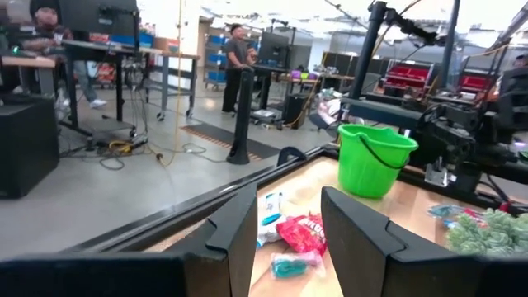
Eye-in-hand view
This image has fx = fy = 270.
Tell me how far it is between the bucket at 374,151 and the red candy packet at 301,231. [millimetres] Answer in a sentence.
Answer:
That's roughly 238 mm.
From the camera, how far is the red candy packet at 301,231? [millimetres] Tell me briefly.
Answer:
Close to 382 mm.
I'm wondering whether the bucket at 374,151 is less wide than 81 mm.
Answer:
no
Compute the depth of the bucket at 374,151 in camera coordinates. [millimetres] Answer in a sentence.
Answer:
Its depth is about 517 mm.
